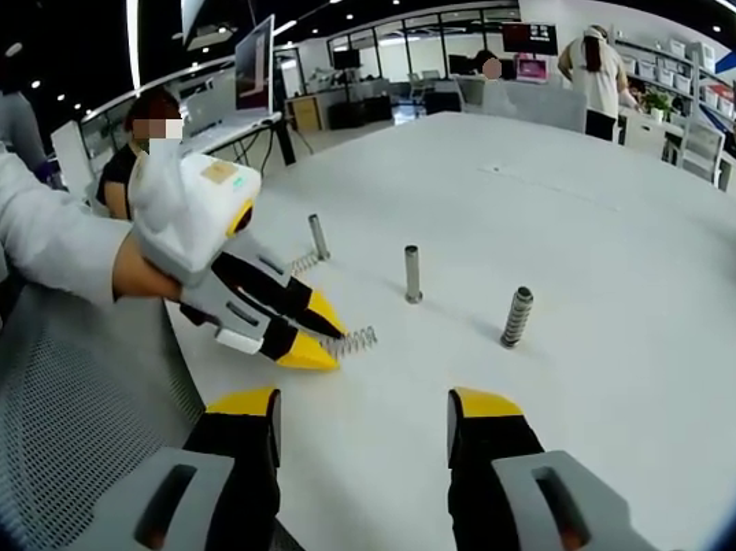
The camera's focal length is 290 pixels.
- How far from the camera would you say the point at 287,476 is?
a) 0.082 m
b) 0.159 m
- b)
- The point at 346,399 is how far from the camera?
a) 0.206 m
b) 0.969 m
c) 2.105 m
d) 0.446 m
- a)
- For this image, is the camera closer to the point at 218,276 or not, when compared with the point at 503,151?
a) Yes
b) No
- a)
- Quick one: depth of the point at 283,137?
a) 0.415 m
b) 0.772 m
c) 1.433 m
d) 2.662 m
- b)
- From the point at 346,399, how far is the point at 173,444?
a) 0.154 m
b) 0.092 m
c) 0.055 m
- a)
